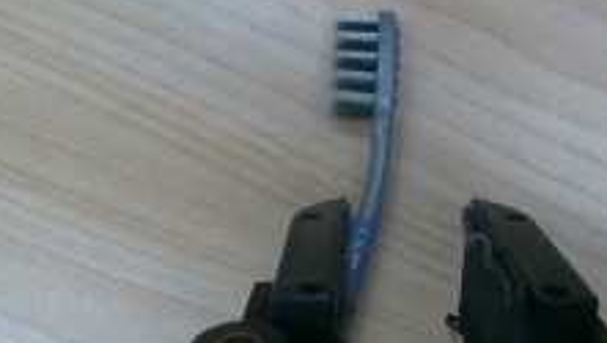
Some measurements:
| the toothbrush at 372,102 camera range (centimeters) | 16 |
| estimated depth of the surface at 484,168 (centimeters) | 16 |
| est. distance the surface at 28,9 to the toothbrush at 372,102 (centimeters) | 10 |
